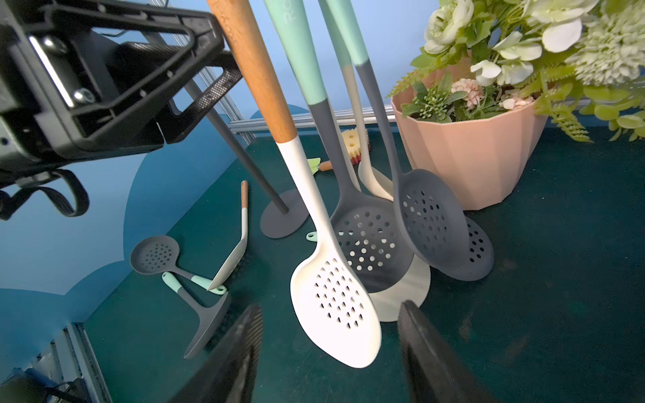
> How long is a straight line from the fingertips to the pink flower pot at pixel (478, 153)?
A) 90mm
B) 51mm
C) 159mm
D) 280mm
D
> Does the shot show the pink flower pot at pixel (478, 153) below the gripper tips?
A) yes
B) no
B
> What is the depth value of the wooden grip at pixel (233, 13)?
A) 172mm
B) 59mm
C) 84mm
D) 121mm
D
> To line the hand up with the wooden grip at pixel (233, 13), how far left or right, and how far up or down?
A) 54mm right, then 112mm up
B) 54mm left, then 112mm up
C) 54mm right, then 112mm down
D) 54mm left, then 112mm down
B
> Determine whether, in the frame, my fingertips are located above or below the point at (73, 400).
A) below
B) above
B
